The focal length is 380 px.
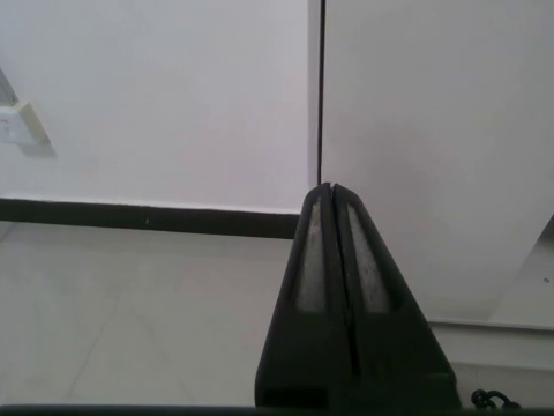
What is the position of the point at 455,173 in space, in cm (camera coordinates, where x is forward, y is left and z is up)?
(33.8, -16.4, 3.1)

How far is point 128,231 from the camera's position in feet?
2.757

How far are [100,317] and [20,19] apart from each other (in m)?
0.488

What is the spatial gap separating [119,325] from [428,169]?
1.937 feet

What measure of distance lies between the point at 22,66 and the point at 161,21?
0.256 meters

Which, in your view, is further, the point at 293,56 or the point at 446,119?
the point at 293,56

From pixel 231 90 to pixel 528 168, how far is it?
429mm

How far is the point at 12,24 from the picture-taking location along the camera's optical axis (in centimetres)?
58.2

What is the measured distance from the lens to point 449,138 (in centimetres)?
31.3

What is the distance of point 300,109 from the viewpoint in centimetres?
59.6

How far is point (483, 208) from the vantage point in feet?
1.189

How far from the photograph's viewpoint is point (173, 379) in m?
0.604

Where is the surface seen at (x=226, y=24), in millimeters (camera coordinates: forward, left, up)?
(533, 69, 254)

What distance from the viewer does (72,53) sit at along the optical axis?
1.963 ft

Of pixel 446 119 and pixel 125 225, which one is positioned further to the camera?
pixel 125 225

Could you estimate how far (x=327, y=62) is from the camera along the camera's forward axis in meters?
0.281

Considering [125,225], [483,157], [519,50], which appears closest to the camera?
[519,50]

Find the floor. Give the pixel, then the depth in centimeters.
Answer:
[105, 312], 70.2 centimeters
